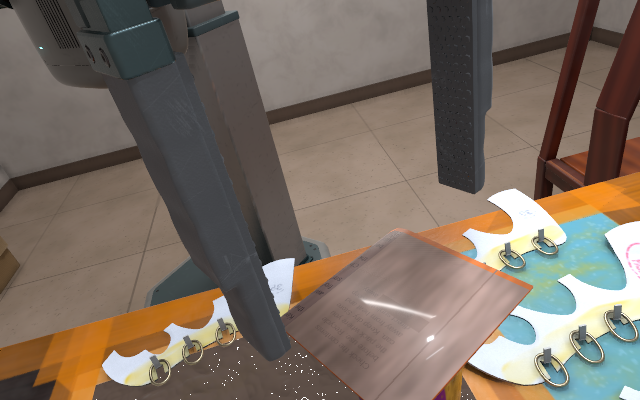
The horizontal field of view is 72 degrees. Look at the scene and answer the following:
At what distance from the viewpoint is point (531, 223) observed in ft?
1.534

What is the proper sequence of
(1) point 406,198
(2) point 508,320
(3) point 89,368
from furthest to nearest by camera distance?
(1) point 406,198
(3) point 89,368
(2) point 508,320

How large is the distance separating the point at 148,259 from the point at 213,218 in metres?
1.881

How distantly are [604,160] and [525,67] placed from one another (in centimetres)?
215.0

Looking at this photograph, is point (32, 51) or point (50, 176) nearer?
point (32, 51)

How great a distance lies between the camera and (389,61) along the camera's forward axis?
2.784 meters

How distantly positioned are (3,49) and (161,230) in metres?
1.419

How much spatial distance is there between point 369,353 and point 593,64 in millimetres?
3021

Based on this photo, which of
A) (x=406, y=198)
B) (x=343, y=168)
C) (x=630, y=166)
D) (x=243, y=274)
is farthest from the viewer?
(x=343, y=168)

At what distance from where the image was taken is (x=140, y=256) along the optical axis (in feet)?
6.213

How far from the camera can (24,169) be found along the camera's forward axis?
2.734 metres

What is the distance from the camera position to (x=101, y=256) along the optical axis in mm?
1956

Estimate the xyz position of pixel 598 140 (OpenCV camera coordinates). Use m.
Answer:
(0.580, -0.124, 0.910)

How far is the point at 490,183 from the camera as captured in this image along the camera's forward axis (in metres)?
1.818

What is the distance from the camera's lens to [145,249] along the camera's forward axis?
1.931 metres

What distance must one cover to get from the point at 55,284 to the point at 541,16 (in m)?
3.117

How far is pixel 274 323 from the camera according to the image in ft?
0.542

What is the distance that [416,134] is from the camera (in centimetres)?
231.9

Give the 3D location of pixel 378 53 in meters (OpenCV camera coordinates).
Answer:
(0.367, -0.920, 2.746)

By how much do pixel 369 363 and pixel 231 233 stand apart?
10.2cm

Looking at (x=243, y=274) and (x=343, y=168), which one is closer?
(x=243, y=274)

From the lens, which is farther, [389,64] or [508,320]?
[389,64]

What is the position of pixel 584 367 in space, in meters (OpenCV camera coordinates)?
(0.198, 0.126, 0.328)
